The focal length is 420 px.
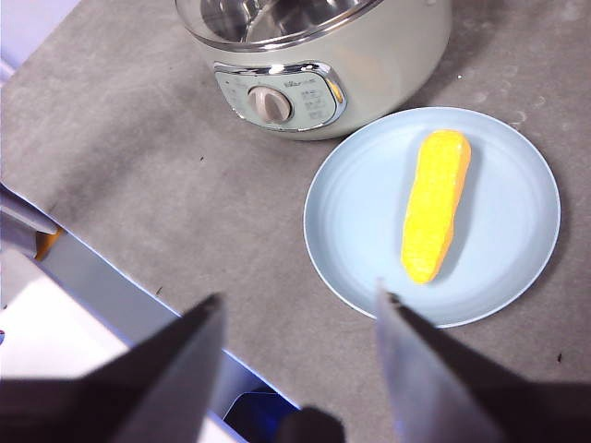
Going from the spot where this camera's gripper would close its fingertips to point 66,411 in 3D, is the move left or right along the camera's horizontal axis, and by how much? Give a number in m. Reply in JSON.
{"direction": "left", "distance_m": 0.031}

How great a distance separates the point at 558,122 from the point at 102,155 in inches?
20.12

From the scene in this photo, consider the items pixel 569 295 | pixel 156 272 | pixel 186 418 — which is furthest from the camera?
pixel 156 272

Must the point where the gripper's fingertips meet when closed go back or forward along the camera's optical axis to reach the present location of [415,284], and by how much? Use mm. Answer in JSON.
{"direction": "forward", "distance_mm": 211}

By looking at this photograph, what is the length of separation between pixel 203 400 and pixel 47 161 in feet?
1.894

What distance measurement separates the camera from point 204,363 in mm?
106

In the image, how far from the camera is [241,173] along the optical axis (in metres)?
0.452

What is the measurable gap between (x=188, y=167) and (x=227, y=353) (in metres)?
0.223

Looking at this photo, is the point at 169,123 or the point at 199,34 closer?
the point at 199,34

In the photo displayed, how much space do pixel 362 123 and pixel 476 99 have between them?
111 mm

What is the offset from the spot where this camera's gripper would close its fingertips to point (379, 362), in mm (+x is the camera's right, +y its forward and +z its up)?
(58, 197, -80)

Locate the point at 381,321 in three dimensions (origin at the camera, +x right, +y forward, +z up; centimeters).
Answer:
(2.3, 12.2, -3.0)

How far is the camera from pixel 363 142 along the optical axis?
0.394 m

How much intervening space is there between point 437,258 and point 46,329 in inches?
16.31

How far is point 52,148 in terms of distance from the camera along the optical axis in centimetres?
58.2

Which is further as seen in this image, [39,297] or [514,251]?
[39,297]

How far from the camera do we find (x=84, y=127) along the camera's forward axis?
1.899 feet

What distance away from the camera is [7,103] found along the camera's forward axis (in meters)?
0.678

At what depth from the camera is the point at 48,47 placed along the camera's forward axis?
2.353 feet

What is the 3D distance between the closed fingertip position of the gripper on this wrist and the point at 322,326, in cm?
23.3

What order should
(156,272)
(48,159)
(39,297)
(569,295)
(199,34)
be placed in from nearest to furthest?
(569,295) → (199,34) → (156,272) → (39,297) → (48,159)

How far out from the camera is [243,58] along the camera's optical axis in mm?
335

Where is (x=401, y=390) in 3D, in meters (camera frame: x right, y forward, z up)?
(0.025, 0.108, -0.044)

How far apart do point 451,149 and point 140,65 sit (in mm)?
471

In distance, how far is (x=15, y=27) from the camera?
4.037 ft

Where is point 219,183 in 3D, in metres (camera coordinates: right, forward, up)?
(-0.092, 0.455, 0.041)
